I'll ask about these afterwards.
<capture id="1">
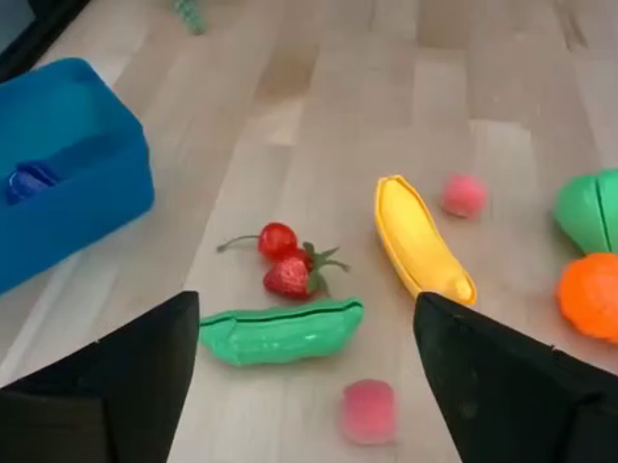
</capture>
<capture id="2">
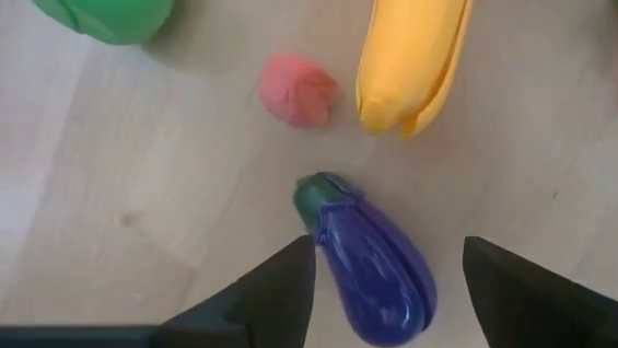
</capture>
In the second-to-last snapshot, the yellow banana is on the right.
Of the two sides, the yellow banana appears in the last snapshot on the right.
